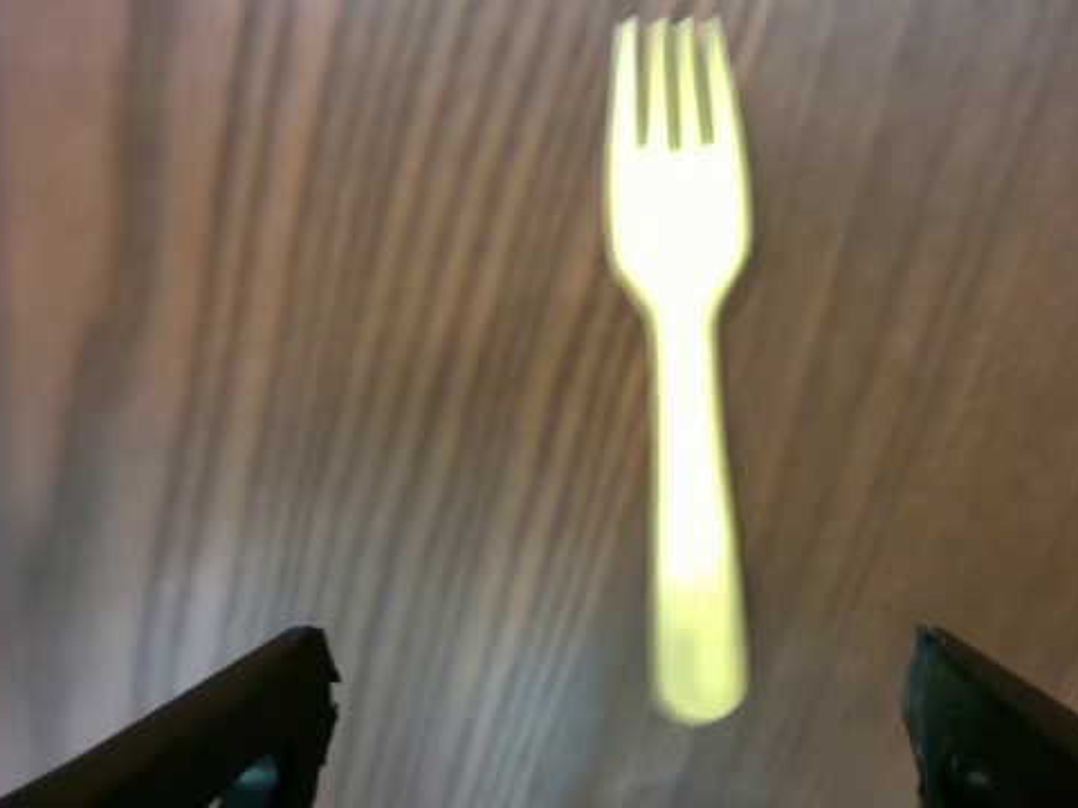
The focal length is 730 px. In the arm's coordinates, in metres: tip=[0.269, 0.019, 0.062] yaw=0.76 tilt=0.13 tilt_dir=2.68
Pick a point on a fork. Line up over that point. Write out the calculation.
Fork: at (679, 216)
Going straight down, the gripper lands at: (636, 447)
Offset right in the image ≈ 0.007 m
Offset up in the image ≈ 0.053 m
Image right, in the arm's axes = (cos(yaw), sin(yaw)) = (cos(0.76), sin(0.76)) = (0.725, 0.689)
Image up, in the arm's axes = (-sin(yaw), cos(yaw)) = (-0.689, 0.725)
Move = offset right × image right + offset up × image up = 0.007 × (0.725, 0.689) + 0.053 × (-0.689, 0.725) = (-0.031, 0.043) m
Goal = tip + move = (0.269, 0.019) + (-0.031, 0.043) = (0.238, 0.062) m
Length of the move = √((-0.031)² + 0.043²) = 0.053 m
Lined up before moving (within 0.02 m)? 0.053 ≥ 0.02, so no
